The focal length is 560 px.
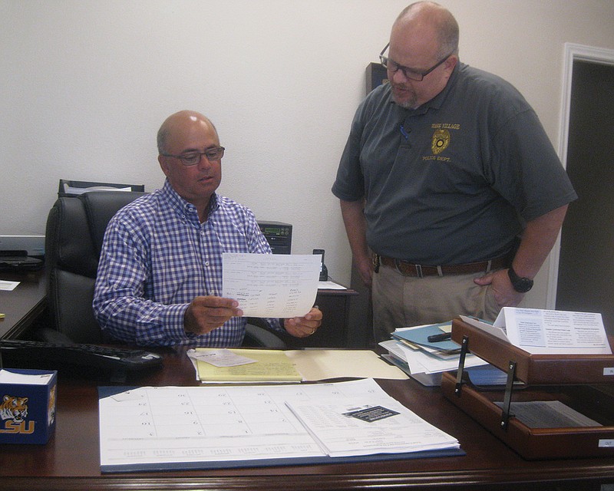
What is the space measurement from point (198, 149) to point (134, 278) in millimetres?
435

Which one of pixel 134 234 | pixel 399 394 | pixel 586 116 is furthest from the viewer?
pixel 586 116

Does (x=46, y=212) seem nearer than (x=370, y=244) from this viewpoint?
No

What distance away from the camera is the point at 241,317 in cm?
168

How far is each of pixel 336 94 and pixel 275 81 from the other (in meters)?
0.31

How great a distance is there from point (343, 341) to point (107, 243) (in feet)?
3.61

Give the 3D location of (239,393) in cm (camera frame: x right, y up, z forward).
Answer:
(-13, -28, 105)

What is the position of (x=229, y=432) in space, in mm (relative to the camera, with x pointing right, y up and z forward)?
(-121, -291, 872)

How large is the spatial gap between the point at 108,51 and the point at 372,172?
1.38m

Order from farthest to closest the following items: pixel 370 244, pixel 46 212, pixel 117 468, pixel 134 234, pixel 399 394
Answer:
pixel 46 212 > pixel 370 244 > pixel 134 234 > pixel 399 394 > pixel 117 468

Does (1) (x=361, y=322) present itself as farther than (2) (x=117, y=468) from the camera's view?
Yes

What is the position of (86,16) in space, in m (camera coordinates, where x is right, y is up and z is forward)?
(-0.97, 1.01, 2.48)

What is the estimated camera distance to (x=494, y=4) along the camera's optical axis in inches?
115

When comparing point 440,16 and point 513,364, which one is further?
point 440,16

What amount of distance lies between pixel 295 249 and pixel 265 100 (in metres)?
0.74

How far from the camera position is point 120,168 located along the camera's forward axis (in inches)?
101

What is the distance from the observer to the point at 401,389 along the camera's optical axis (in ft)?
3.78

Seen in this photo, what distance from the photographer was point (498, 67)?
296 cm

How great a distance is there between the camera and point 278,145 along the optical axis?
273 centimetres

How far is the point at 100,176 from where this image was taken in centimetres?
256

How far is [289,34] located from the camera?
106 inches

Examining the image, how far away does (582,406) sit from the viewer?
1110 millimetres

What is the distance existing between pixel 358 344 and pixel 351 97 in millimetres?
1248
